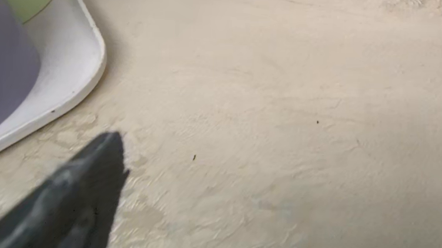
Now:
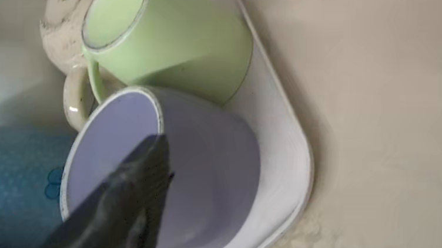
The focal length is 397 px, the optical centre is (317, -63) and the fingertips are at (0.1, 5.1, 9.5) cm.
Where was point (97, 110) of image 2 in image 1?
out of view
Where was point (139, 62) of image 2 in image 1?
out of view
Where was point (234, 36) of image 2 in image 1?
out of view
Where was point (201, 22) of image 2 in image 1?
out of view
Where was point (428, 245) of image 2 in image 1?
[205, 113]
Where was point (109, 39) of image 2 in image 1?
out of view
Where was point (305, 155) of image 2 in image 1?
[96, 62]
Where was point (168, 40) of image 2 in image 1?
out of view
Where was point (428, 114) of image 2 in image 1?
[225, 30]
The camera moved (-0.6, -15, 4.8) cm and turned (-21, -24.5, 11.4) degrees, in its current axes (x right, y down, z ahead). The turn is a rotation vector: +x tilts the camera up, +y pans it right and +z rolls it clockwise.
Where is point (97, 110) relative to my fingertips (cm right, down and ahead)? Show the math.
Same point in image 1: out of view, so can't triangulate
Depth by eye ≈ 24.7 cm
Right of the camera ≈ -13.7 cm
Down from the camera ≈ 10.1 cm
Offset = (right, down, depth) − fingertips = (-13.7, 10.1, 24.7) − (0.1, 5.1, 9.5) = (-13.8, 5.0, 15.2) cm
If I closed now, would that point be between the fingertips? no
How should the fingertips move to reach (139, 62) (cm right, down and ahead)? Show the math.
Same point in image 1: out of view, so can't triangulate
Depth by eye ≈ 25.7 cm
Right of the camera ≈ -11.6 cm
Down from the camera ≈ 7.6 cm
Offset = (right, down, depth) − fingertips = (-11.6, 7.6, 25.7) − (0.1, 5.1, 9.5) = (-11.7, 2.5, 16.2) cm
If I closed now, would that point be between the fingertips? no
